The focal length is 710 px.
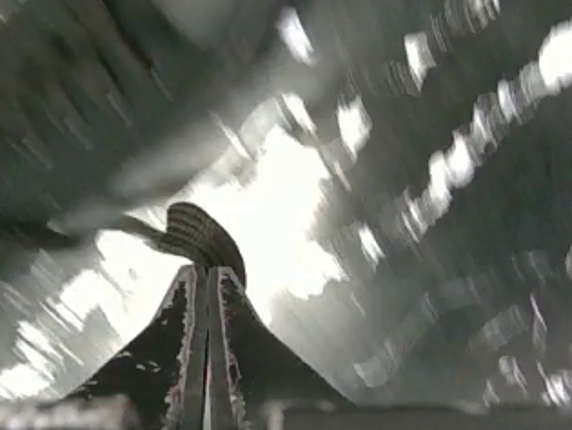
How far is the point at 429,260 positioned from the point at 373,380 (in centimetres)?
5.3

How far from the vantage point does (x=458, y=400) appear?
0.934 ft

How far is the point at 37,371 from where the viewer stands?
31.2cm

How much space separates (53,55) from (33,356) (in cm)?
14.3

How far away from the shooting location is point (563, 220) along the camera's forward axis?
26.8cm

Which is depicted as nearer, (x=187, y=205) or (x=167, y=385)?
(x=167, y=385)

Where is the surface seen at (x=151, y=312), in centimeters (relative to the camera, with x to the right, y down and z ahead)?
(-5.7, 4.1, 29.9)

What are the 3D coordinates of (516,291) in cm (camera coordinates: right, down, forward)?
(8.5, 2.8, 27.5)

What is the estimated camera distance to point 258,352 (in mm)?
96

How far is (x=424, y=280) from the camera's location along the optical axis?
0.917 ft

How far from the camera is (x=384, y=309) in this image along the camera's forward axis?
28.3cm

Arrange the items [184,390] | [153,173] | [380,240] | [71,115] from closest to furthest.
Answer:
[184,390] → [71,115] → [153,173] → [380,240]

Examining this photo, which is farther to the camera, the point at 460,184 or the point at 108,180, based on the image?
the point at 460,184

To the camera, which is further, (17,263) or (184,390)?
(17,263)

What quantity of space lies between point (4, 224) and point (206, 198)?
0.262ft

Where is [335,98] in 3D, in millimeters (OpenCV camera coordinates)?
(18, -44, 273)

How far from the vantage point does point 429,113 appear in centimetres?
26.9

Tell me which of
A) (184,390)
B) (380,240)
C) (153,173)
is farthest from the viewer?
(380,240)

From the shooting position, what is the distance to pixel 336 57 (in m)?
0.270

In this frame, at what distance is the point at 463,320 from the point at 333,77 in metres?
0.105

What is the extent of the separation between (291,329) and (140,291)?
0.214ft

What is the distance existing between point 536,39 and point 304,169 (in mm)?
95

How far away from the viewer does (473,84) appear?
0.869 feet
